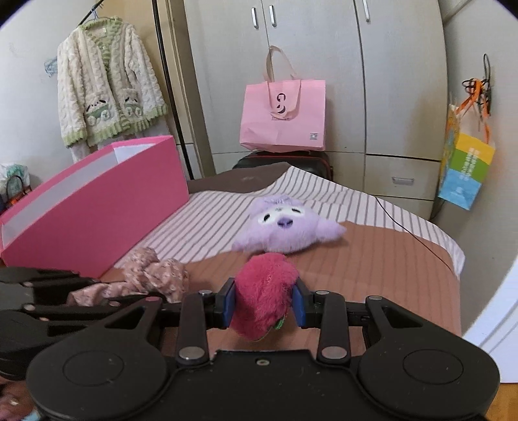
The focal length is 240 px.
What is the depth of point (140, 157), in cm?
27.3
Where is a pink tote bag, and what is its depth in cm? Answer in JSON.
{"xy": [283, 117], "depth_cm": 79.1}
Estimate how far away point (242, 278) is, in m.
0.131
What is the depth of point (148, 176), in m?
0.293
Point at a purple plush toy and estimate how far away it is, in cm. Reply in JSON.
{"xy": [279, 225], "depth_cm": 23.4}
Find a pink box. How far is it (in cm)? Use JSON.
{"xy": [83, 218], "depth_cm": 21.7}
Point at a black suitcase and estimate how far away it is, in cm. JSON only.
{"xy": [311, 161], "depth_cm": 81.3}
